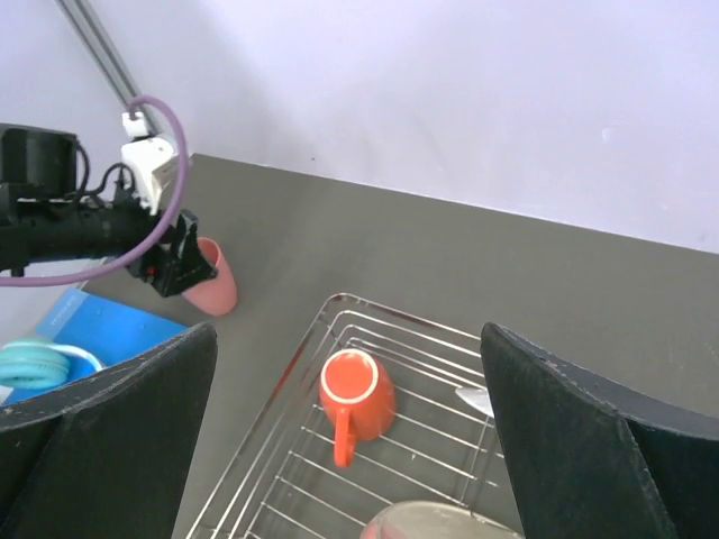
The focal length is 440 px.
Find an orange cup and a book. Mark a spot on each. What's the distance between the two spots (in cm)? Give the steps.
Orange cup: at (355, 384), depth ≈ 43.5 cm
Book: at (116, 331), depth ≈ 64.5 cm
Gap in the image plane ≈ 35.6 cm
Depth gap = 64.5 − 43.5 = 21.0 cm
Total distance = √(gap in the image plane² + depth gap²) = √(35.6² + 21.0²) = 41.3 cm
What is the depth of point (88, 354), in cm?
58.5
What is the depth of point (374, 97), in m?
0.62
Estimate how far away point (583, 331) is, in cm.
57.2
